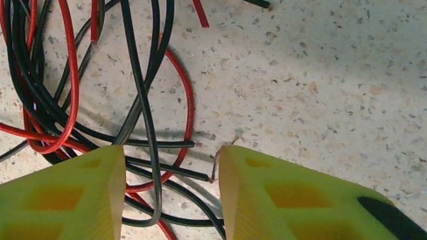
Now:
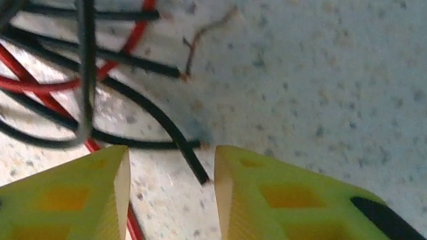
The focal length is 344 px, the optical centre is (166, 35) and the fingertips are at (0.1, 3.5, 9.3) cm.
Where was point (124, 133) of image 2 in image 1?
[180, 215]
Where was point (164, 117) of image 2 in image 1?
[203, 204]
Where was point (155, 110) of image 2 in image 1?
[197, 200]
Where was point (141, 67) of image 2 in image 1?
[186, 174]
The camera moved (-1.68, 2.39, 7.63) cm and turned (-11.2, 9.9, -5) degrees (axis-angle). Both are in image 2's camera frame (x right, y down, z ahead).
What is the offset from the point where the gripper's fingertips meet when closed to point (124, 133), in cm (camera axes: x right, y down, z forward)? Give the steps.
Same point in image 1: (180, 215)
Lens distortion: small, but the point shifts too little to triangulate reliably
Depth by eye ≈ 10.8 cm
Right of the camera = (x - centre x) * depth / focal length = (124 - 166) * 10.8 / 344 = -1.3 cm
Down from the camera = (y - centre y) * depth / focal length = (133 - 35) * 10.8 / 344 = 3.1 cm
Offset = (right, down, depth) - fingertips = (-1.3, 3.1, 10.8) - (0.1, 3.5, 9.3) = (-1.4, -0.4, 1.5) cm
Would closing now pinch that exact spot? no
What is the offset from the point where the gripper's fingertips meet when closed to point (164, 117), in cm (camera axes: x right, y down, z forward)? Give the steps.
Same point in image 1: (203, 204)
Lens distortion: small
Corrected for the turn = (203, 204) rotated by (11.2, -9.9, 5) degrees = (132, 127)
Disparity in x = 132 - 164 = -32 px
Pixels from centre = 132 - 166 = -34 px
Depth = (focal length * move right - pixels from centre * move ahead) / disparity = (344 * (-1.68) - (-34) * 7.63) / (-32) = (-577.92 - (-259.42)) / (-32) = -318.5 / (-32) = 10.0 cm
Right of the camera = (x - centre x) * depth / focal length = (164 - 166) * 10.0 / 344 = -0.1 cm
Down from the camera = (y - centre y) * depth / focal length = (117 - 35) * 10.0 / 344 = 2.4 cm
Offset = (right, down, depth) - fingertips = (-0.1, 2.4, 10.0) - (0.1, 3.5, 9.3) = (-0.2, -1.1, 0.7) cm
Would closing now pinch that exact spot? maybe
